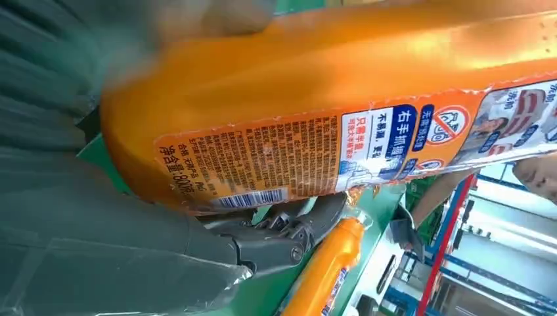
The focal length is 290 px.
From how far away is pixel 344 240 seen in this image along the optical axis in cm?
49.6

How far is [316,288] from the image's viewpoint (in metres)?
0.45

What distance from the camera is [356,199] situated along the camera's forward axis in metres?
0.60
